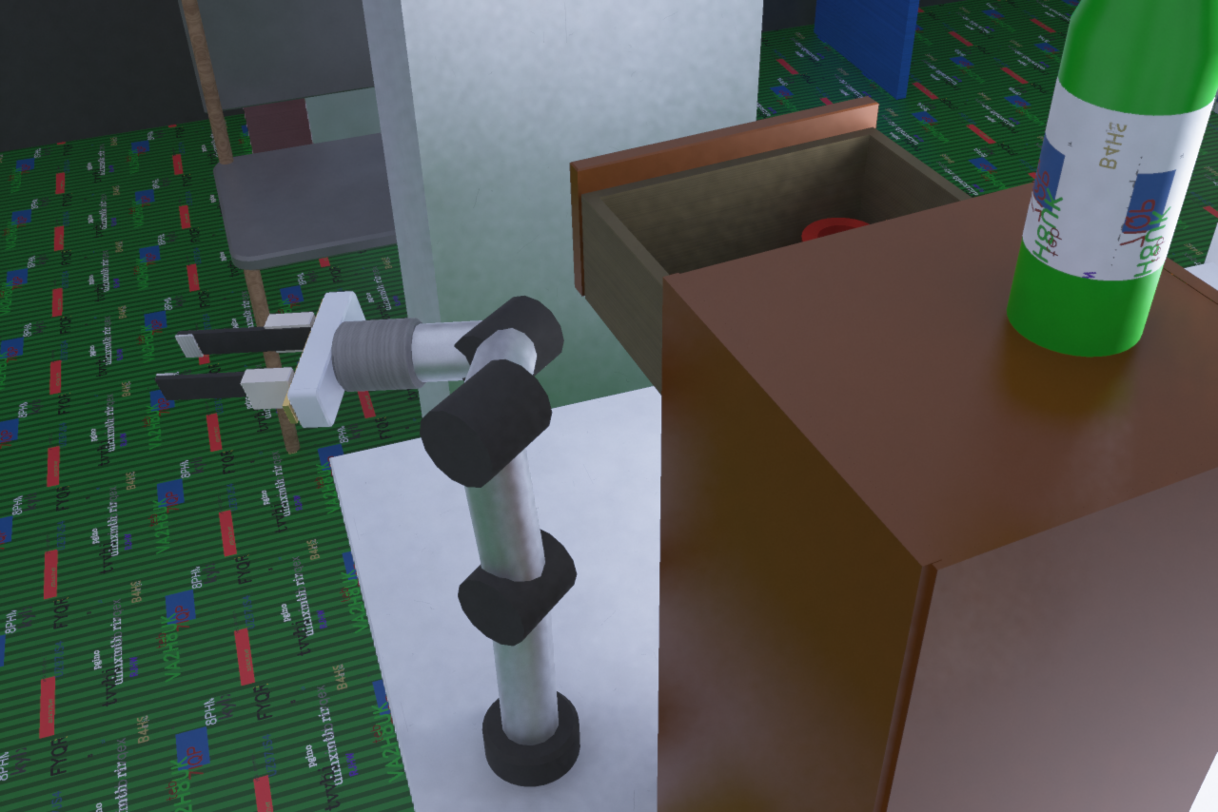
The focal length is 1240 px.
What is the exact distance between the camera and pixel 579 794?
0.963 meters

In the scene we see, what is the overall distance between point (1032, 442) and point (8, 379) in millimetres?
2660

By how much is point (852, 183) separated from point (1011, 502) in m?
0.369

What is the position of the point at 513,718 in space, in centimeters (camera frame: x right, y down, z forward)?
(-7.3, 23.8, 94.1)

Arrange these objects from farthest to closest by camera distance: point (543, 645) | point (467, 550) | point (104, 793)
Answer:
1. point (104, 793)
2. point (467, 550)
3. point (543, 645)

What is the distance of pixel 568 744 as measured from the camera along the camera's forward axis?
960 millimetres

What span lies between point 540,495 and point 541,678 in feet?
1.106

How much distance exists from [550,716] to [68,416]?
6.531ft

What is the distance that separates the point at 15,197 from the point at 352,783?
7.301 ft

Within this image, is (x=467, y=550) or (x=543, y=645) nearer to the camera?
(x=543, y=645)

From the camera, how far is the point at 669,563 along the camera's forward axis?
2.332 ft

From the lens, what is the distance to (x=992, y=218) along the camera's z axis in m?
0.643

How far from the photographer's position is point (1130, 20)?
0.462 m

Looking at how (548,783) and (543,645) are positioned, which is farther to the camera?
(548,783)

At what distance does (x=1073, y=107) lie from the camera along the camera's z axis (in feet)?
1.613

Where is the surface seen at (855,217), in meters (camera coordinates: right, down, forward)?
(0.163, -0.125, 0.815)

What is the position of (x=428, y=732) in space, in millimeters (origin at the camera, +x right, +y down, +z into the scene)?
(-148, 268, 1011)

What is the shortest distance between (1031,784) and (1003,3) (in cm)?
423.5

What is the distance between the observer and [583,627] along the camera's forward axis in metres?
1.097

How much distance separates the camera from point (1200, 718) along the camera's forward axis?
2.059ft

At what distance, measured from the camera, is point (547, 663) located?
911 mm

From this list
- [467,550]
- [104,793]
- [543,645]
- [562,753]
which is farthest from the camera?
[104,793]

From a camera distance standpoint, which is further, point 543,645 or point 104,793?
point 104,793
